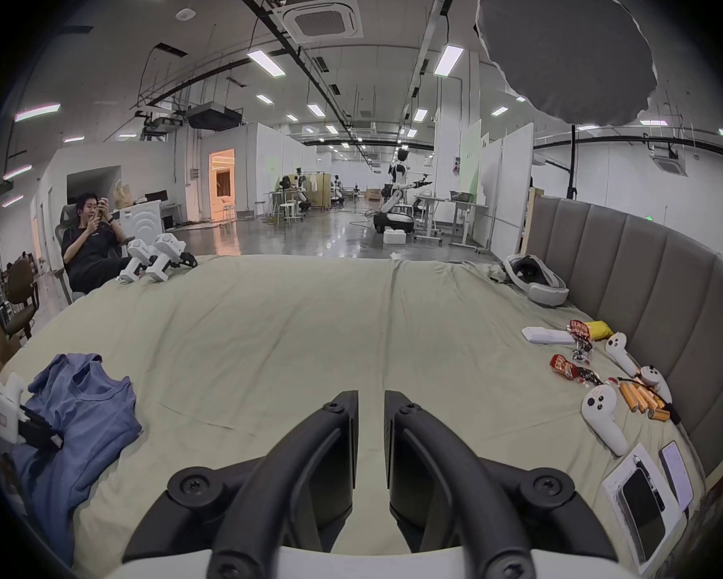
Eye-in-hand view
### Need the closer of the surface at (230, 364) and the surface at (454, 427) to the camera.
Depth-wise, of the surface at (230, 364) and the surface at (454, 427), the nearer is the surface at (454, 427).

### If I'm looking through this camera, how far away is the surface at (414, 103), in inches?
Looking through the camera, the surface at (414, 103) is about 207 inches away.

### Identify the one closer to the camera: the surface at (239, 453) or the surface at (261, 215).
Measured from the camera, the closer of the surface at (239, 453) and the surface at (261, 215) is the surface at (239, 453).

